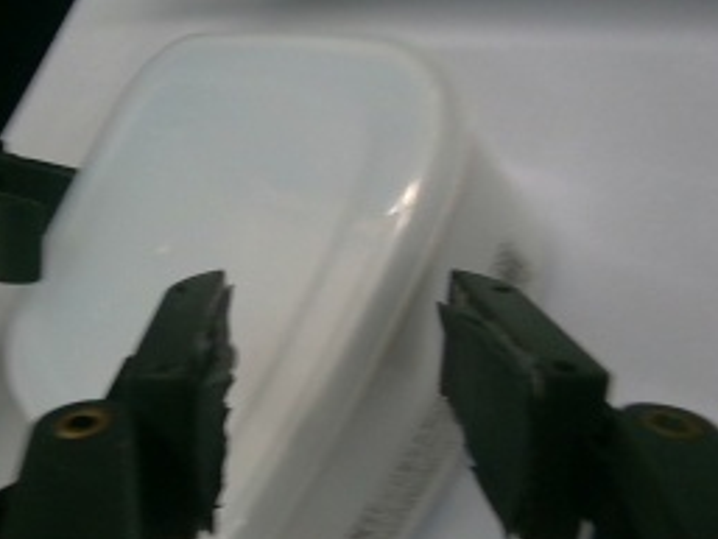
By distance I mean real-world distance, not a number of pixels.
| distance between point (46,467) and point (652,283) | 13 cm |
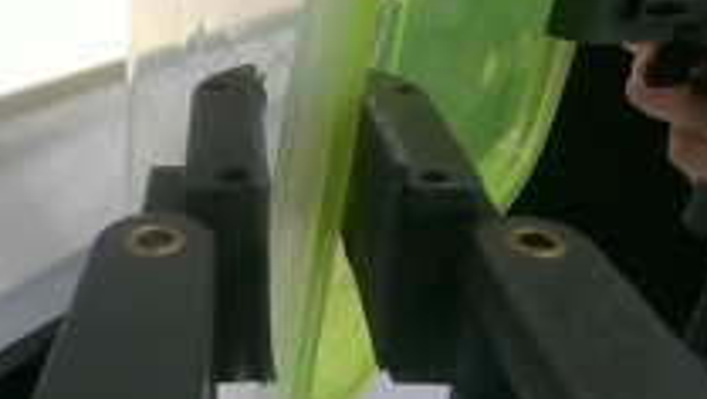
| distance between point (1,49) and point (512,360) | 41 cm |
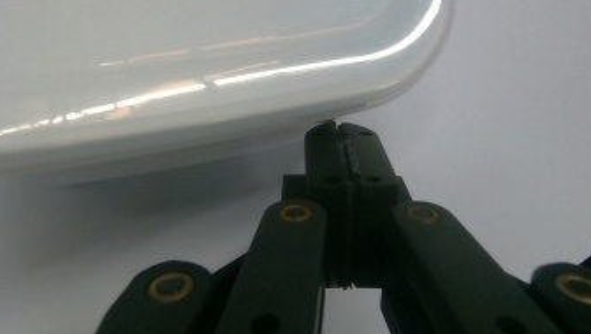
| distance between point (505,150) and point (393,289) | 10 cm |
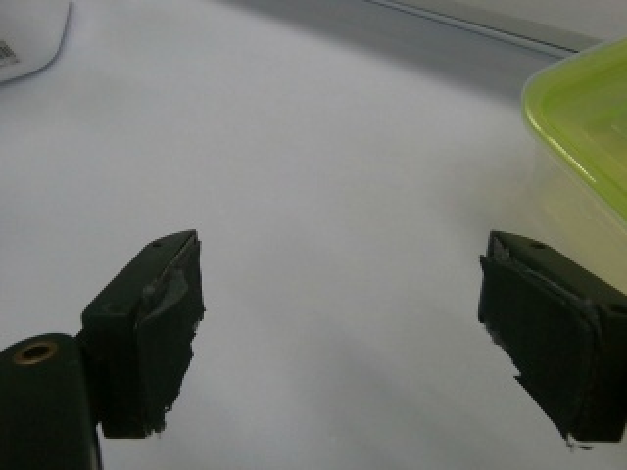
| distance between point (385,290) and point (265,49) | 19 cm |
